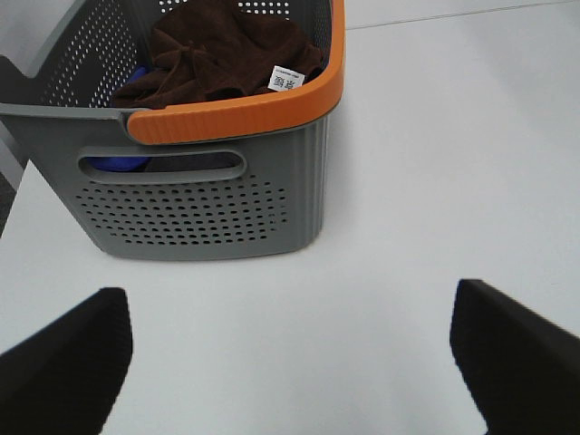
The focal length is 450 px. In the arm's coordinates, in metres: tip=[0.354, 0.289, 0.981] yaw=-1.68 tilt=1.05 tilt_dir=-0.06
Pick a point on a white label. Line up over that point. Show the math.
White label: at (287, 79)
Going straight down, the gripper lands: below the image
Offset right in the image ≈ -0.010 m
Offset up in the image ≈ 0.352 m
Image right, in the arm's axes = (cos(yaw), sin(yaw)) = (cos(-1.68), sin(-1.68)) = (-0.109, -0.994)
Image up, in the arm's axes = (-sin(yaw), cos(yaw)) = (0.994, -0.109)
Move = offset right × image right + offset up × image up = -0.010 × (-0.109, -0.994) + 0.352 × (0.994, -0.109) = (0.351, -0.028) m
Goal = tip + move = (0.354, 0.289) + (0.351, -0.028) = (0.705, 0.261) m
Distance to move = √(0.351² + (-0.028)²) = 0.352 m
Lined up to begin with (within 0.02 m)? 0.352 ≥ 0.02, so no
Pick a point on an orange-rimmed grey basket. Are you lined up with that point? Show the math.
Orange-rimmed grey basket: at (195, 213)
Going straight down, the gripper lands: below the image
Offset right in the image ≈ -0.088 m
Offset up in the image ≈ 0.175 m
Image right, in the arm's axes = (cos(yaw), sin(yaw)) = (cos(-1.68), sin(-1.68)) = (-0.109, -0.994)
Image up, in the arm's axes = (-sin(yaw), cos(yaw)) = (0.994, -0.109)
Move = offset right × image right + offset up × image up = -0.088 × (-0.109, -0.994) + 0.175 × (0.994, -0.109) = (0.184, 0.068) m
Goal = tip + move = (0.354, 0.289) + (0.184, 0.068) = (0.538, 0.357) m
Distance to move = √(0.184² + 0.068²) = 0.196 m
Lined up (within 0.02 m)? 0.196 ≥ 0.02, so no
